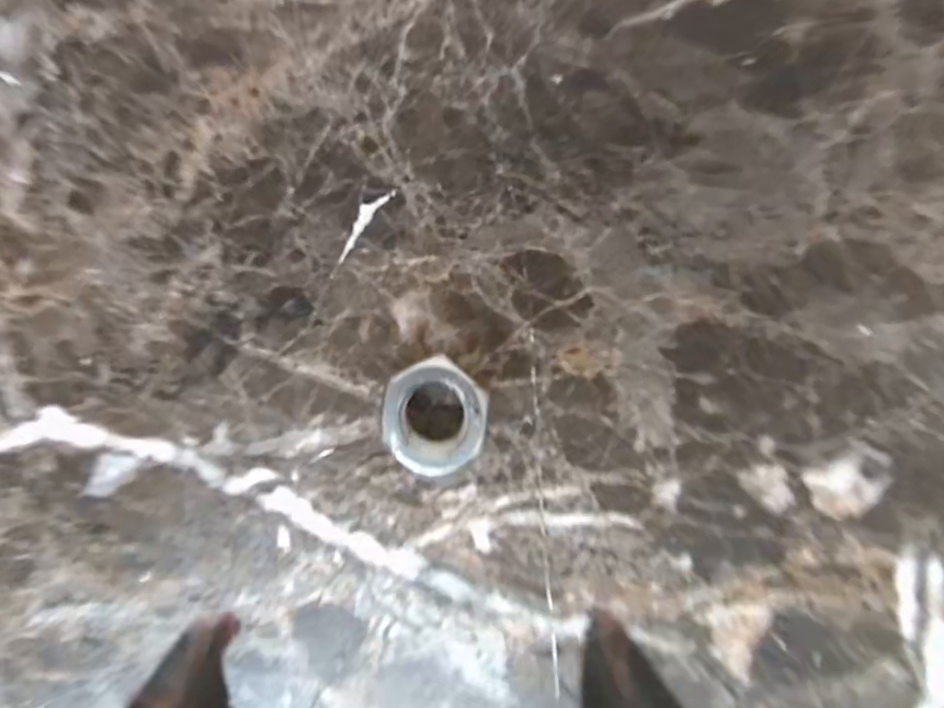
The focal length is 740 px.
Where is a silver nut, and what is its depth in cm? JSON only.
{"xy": [436, 400], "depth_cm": 15.8}
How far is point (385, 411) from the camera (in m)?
0.15
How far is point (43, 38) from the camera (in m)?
0.17
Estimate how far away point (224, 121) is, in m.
0.17
